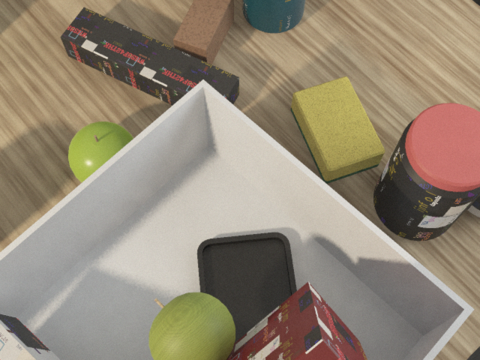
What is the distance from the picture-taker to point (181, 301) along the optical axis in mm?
481

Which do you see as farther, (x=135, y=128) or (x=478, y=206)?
(x=135, y=128)

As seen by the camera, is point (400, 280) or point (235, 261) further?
point (235, 261)

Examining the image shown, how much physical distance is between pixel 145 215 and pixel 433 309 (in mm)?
293

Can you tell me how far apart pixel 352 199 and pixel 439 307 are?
166mm

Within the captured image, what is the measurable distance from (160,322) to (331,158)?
0.25 meters

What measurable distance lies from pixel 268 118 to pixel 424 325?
27.0cm

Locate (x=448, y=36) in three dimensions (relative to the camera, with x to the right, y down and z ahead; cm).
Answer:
(24.6, -16.9, 73.6)

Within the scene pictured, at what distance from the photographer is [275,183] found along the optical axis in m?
0.60

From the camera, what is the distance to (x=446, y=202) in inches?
20.94

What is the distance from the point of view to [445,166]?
20.22 inches

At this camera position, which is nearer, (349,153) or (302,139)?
(349,153)

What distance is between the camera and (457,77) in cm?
71.3

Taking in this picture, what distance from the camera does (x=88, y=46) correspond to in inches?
26.81

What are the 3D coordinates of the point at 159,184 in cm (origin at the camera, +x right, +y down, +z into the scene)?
(-8.3, 0.5, 64.3)

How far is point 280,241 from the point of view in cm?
62.5

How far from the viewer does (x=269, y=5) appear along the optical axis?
0.69m
